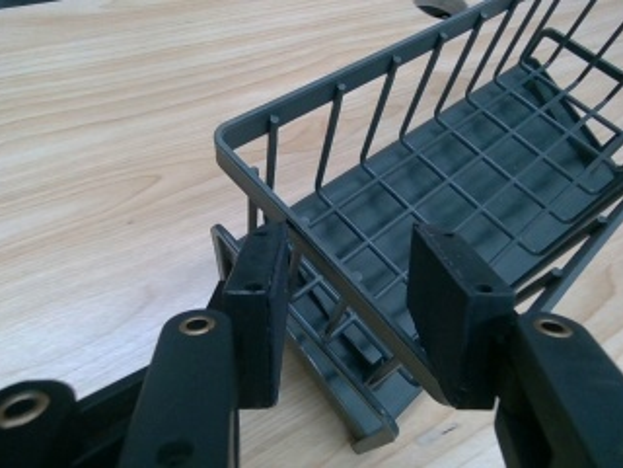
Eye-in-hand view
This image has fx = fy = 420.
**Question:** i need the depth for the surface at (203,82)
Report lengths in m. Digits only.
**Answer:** 0.272

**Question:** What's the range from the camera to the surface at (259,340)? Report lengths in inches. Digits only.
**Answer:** 3.0

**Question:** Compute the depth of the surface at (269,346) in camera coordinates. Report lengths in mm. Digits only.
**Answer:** 78

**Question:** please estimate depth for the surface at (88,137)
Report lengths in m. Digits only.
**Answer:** 0.237

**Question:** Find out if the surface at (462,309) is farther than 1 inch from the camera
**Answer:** Yes

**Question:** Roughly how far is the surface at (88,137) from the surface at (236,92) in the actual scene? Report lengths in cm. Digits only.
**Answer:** 9.2

